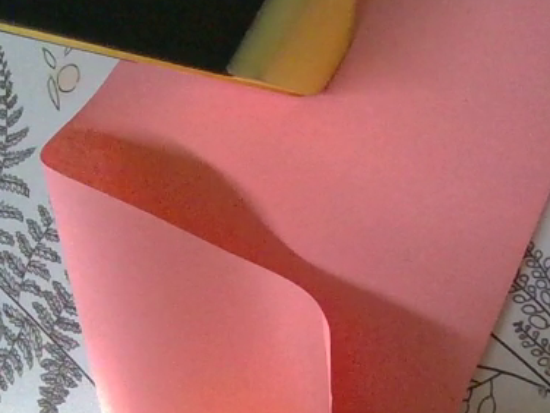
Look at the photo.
How far into the scene is the paper at 465,151, counting from the camera in meters? Number only. Answer: 0.098
Estimate the distance that separates the spot at 148,343 and the paper at 465,151. (Unit: meters) Number only. Answer: 0.072
Answer this for the image: the spot at 537,377 closer to the camera than the spot at 252,292? Answer: yes
Does the spot at 483,343 lie beyond 0.04 metres of the camera? Answer: yes
Report the point-to-point distance between the spot at 439,211 and the spot at 537,377. (Unit: meters) Number only. Answer: 0.032
ok so the spot at 47,259 and the spot at 350,25, which one is further away from the camera in this shot Answer: spot at 47,259
Tell me the distance between the spot at 47,259 and the spot at 483,343. (Unit: meters) Number only. Answer: 0.098
From where this photo was taken, how far away is the spot at 439,211 in meters? Number only. Answer: 0.098
